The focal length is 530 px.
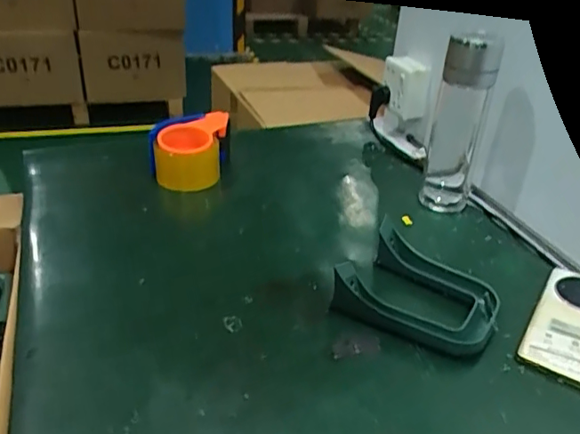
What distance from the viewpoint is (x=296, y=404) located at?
0.477m

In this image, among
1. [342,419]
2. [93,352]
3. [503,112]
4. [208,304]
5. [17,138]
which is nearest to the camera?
[342,419]

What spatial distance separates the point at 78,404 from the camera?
1.562 feet

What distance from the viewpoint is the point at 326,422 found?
1.518 ft

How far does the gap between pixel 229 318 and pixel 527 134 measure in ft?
1.544

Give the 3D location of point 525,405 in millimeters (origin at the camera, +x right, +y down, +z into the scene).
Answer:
(217, 173, 492)

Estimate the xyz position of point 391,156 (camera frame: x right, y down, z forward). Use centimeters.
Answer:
(17.7, -10.6, 93.0)

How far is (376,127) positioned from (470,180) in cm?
30.2

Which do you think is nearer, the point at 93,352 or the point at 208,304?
the point at 93,352

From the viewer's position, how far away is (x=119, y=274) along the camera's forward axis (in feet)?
1.979

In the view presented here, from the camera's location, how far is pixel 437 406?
19.00 inches

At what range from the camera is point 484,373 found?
524 mm

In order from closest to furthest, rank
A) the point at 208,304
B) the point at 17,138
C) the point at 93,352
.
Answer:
1. the point at 93,352
2. the point at 208,304
3. the point at 17,138

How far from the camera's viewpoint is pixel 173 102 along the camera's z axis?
273.1cm

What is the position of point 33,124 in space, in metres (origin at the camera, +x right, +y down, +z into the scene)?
(-1.102, -0.399, 2.293)

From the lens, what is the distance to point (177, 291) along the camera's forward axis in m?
0.590

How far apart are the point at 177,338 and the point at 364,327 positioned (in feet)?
0.630

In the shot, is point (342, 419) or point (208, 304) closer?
point (342, 419)

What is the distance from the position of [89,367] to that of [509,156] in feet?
1.982

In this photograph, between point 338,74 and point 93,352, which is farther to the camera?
point 338,74

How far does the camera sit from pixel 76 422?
45.8 centimetres

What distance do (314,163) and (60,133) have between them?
1.798 m

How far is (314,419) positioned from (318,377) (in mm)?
48
